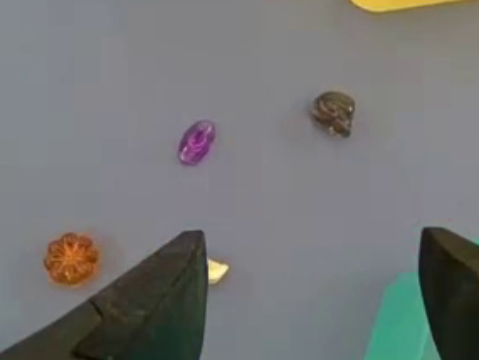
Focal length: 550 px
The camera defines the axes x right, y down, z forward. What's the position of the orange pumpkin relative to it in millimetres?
-84, 39, 240

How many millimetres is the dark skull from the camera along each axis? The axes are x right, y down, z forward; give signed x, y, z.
38, -29, 278

